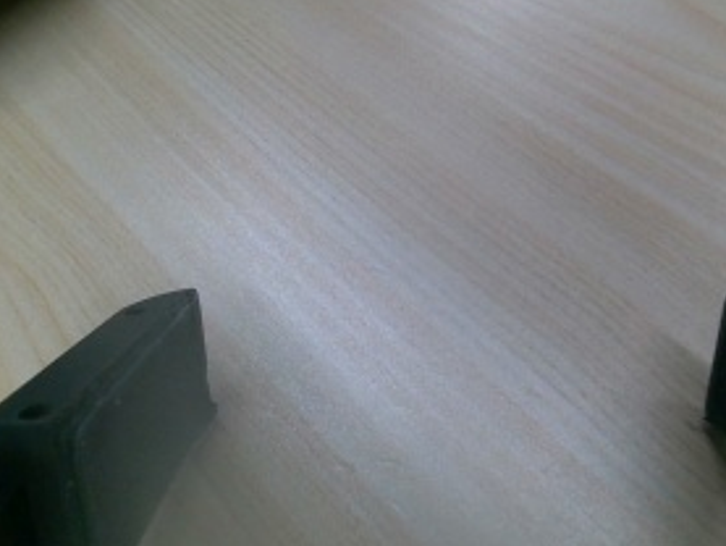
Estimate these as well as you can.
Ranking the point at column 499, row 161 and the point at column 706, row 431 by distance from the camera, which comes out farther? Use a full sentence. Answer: Of the point at column 499, row 161 and the point at column 706, row 431, the camera is farther from the point at column 499, row 161.
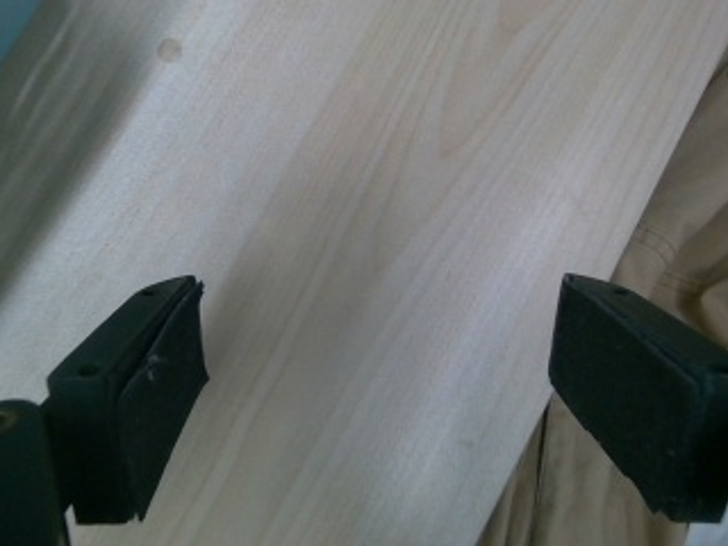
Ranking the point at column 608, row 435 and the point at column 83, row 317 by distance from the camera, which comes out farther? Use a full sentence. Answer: Of the point at column 608, row 435 and the point at column 83, row 317, the camera is farther from the point at column 83, row 317.
